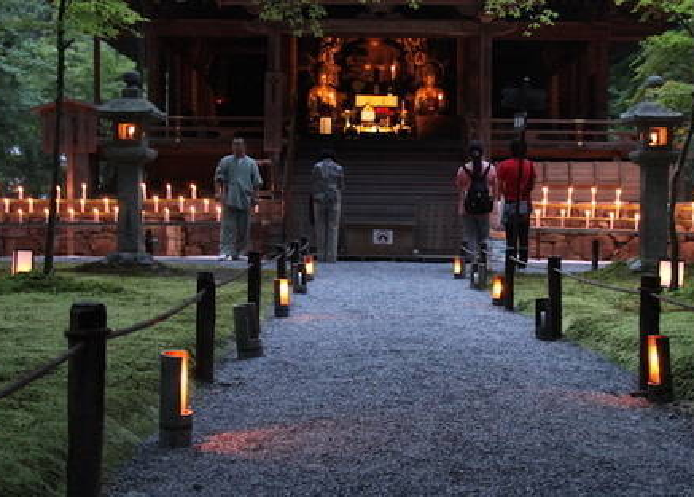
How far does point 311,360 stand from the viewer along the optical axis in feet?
22.6

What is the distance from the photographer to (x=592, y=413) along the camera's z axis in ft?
17.1

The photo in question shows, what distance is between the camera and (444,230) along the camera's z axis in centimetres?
1816

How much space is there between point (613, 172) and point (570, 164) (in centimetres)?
90

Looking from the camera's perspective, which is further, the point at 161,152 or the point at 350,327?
the point at 161,152

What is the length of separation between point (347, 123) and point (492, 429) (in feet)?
73.5

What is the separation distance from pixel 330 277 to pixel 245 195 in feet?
7.18

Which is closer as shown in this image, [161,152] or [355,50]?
[161,152]

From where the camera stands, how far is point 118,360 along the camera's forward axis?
6.00m

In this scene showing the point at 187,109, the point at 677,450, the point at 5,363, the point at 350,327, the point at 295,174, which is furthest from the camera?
the point at 187,109

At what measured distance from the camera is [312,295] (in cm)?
1134

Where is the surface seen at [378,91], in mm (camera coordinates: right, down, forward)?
(903, -4530, 27345)

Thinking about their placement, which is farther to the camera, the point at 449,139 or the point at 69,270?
the point at 449,139

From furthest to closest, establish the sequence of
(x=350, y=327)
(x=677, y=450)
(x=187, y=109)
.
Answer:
(x=187, y=109)
(x=350, y=327)
(x=677, y=450)

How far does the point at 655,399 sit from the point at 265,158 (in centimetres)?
1621

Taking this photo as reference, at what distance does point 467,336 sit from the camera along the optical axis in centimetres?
803

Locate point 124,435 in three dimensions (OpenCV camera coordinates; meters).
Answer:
(-1.06, 0.89, 4.54)

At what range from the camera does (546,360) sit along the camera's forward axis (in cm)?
692

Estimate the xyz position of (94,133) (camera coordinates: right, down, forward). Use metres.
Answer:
(-5.57, -2.55, 21.08)

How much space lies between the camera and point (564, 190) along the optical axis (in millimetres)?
19355

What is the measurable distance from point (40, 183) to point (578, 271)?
22335mm

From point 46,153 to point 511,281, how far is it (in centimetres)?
1524

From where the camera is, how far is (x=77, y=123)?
67.8 ft
